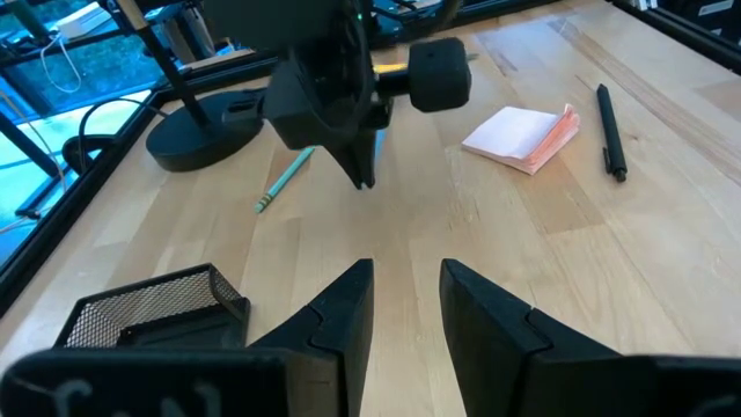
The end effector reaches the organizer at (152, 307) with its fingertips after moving 0.18 m left, 0.11 m down and 0.14 m forward.
